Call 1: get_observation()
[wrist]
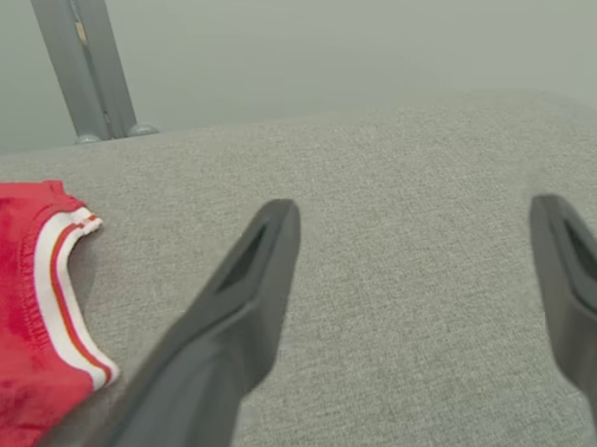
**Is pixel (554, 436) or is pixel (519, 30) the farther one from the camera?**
pixel (519, 30)

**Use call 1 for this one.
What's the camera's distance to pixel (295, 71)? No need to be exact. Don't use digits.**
seventy-nine centimetres

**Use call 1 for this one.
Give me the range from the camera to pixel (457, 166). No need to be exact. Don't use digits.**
thirty-nine centimetres

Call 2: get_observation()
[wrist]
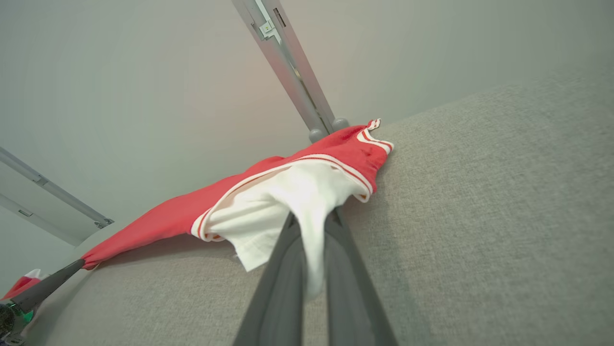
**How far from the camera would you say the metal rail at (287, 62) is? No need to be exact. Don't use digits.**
fifty centimetres

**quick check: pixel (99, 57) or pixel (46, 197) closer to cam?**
pixel (99, 57)

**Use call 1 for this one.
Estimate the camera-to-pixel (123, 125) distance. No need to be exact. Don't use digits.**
eighty centimetres

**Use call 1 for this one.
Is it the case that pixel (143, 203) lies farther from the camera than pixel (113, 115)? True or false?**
false

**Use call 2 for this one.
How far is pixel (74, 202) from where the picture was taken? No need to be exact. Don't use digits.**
eighty-eight centimetres

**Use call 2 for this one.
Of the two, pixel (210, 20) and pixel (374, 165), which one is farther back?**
pixel (210, 20)

